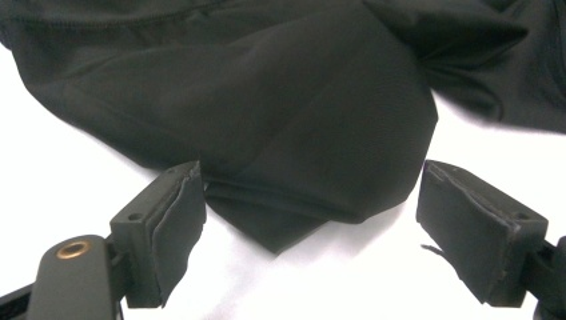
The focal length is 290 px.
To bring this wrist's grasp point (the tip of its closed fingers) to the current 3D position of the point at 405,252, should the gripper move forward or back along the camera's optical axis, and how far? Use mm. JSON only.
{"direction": "forward", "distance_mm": 22}

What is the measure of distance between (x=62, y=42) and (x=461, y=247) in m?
0.215

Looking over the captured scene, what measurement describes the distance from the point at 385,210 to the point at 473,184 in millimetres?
66

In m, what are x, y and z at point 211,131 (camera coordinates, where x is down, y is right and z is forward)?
(-0.012, -0.029, 0.119)

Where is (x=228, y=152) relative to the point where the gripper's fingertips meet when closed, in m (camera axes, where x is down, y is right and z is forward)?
(-0.010, -0.031, 0.002)

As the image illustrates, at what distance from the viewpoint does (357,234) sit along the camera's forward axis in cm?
13.8

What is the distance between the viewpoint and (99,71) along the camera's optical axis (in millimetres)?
148

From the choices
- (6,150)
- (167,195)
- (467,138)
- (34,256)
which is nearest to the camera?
(167,195)

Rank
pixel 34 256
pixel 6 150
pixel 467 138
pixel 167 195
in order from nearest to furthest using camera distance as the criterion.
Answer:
pixel 167 195 < pixel 34 256 < pixel 6 150 < pixel 467 138

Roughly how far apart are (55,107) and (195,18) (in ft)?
0.341

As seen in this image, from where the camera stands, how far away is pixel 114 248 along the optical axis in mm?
64

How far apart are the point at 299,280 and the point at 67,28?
189mm

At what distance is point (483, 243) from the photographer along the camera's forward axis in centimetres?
6.9

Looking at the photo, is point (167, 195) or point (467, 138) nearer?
point (167, 195)

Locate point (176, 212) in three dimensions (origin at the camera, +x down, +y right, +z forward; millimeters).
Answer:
(14, -28, 76)

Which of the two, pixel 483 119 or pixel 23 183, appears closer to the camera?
pixel 23 183

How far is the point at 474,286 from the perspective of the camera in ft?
0.239

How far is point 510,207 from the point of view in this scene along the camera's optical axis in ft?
0.223

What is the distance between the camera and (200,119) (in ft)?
0.399

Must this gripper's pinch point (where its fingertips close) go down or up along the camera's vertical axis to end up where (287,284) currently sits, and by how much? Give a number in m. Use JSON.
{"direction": "down", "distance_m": 0.045}

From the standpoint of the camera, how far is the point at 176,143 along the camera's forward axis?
0.392 ft

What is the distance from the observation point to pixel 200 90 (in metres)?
0.134

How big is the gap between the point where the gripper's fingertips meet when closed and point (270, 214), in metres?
0.024

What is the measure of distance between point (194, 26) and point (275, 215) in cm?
14.6

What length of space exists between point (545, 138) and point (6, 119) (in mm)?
320

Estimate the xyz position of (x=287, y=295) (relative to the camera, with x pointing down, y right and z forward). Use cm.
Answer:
(5.6, 0.2, 12.0)

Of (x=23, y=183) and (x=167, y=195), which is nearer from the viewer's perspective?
(x=167, y=195)
